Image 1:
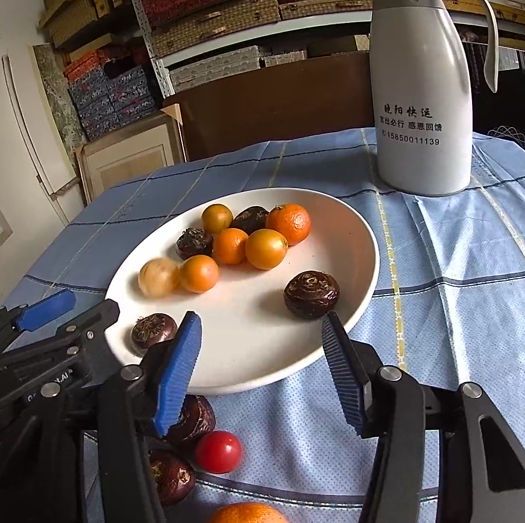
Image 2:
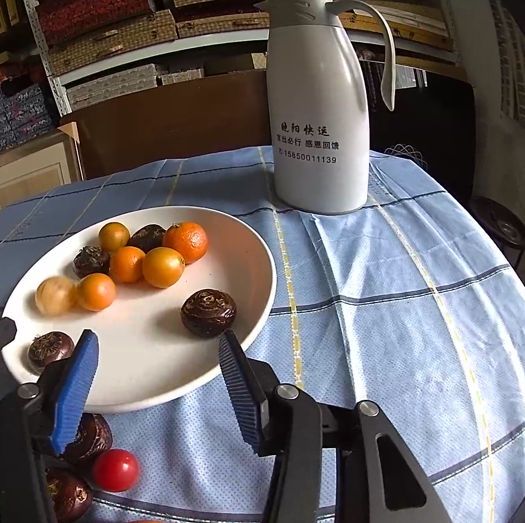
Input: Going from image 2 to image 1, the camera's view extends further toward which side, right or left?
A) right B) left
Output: B)
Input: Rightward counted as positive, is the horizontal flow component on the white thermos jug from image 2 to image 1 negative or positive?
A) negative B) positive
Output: B)
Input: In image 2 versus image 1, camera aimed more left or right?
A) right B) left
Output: A)
